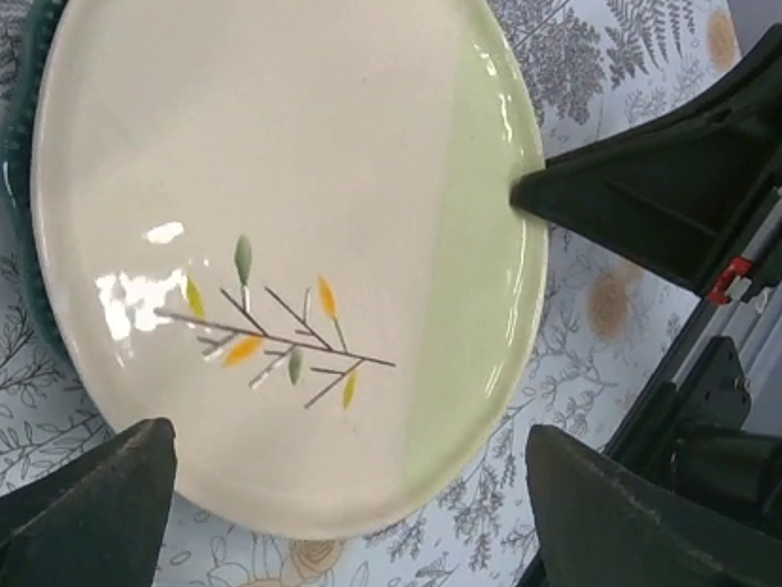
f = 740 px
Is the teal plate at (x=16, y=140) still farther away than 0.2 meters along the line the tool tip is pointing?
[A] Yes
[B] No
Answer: B
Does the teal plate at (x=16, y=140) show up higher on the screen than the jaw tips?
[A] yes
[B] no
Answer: A
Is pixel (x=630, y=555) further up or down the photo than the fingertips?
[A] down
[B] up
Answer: A
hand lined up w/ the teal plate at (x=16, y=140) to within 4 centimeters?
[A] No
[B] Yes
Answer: A
